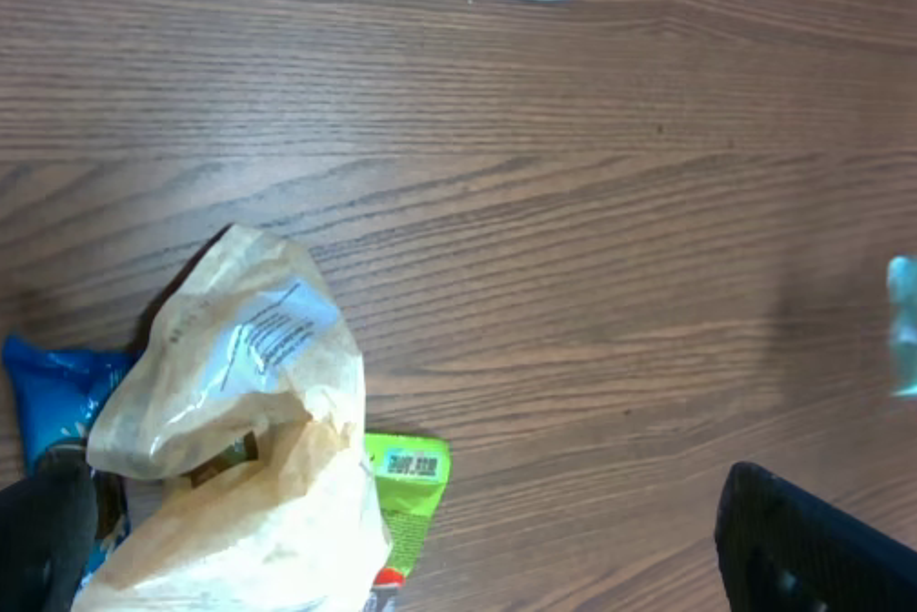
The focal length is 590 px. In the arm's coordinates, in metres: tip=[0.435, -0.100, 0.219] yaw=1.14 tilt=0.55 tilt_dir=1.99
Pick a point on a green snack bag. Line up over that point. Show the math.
Green snack bag: pixel (408, 458)
Going straight down, the gripper lands at: (244, 342)
Error right in the image ≈ 0.093 m
Error up in the image ≈ -0.074 m
Image right, in the arm's axes = (cos(yaw), sin(yaw)) = (cos(1.14), sin(1.14)) = (0.418, 0.909)
Image up, in the arm's axes = (-sin(yaw), cos(yaw)) = (-0.909, 0.418)
Move = error right · image right + error up · image up = 0.093 · (0.418, 0.909) + (-0.074) · (-0.909, 0.418) = (0.106, 0.054) m
New position = tip + move = (0.435, -0.100) + (0.106, 0.054) = (0.541, -0.046) m
Length of the move = √(0.106² + 0.054²) = 0.119 m
Already lined up (within 0.02 m)? 0.119 ≥ 0.02, so no
